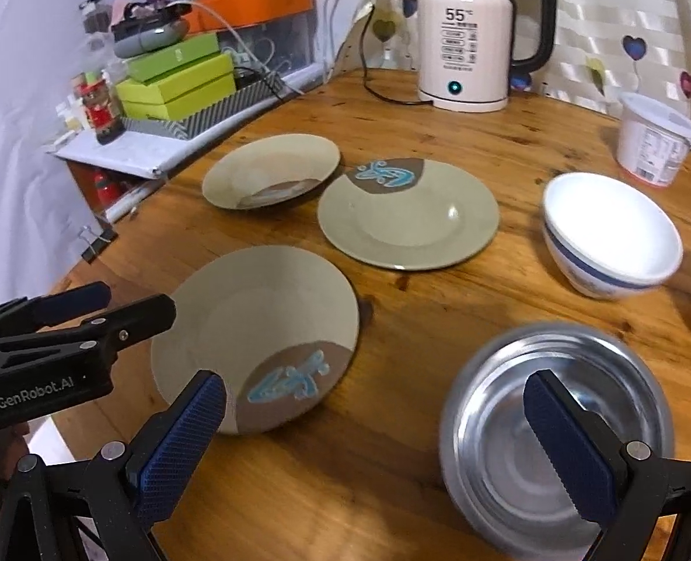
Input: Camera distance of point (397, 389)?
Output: About 20.6 centimetres from the camera.
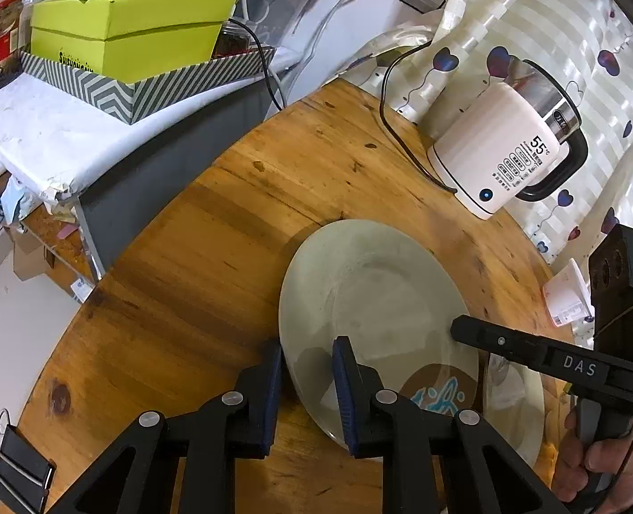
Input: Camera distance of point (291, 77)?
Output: About 45.3 centimetres from the camera.
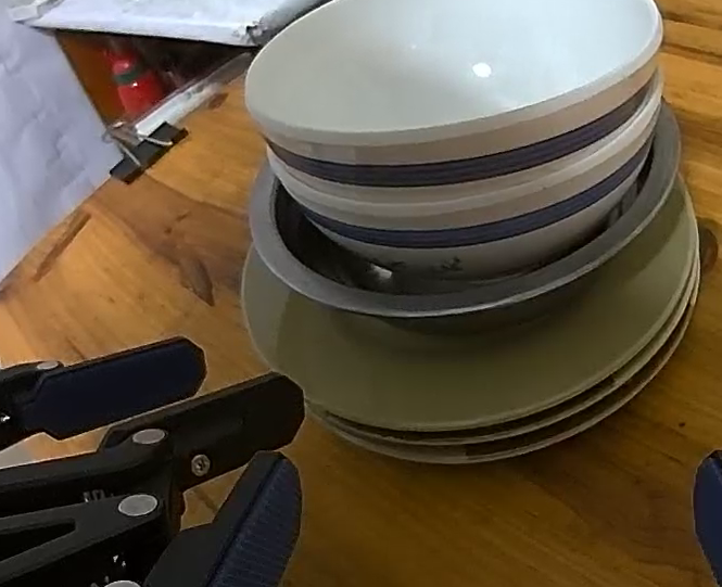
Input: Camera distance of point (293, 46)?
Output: About 19.3 centimetres from the camera.
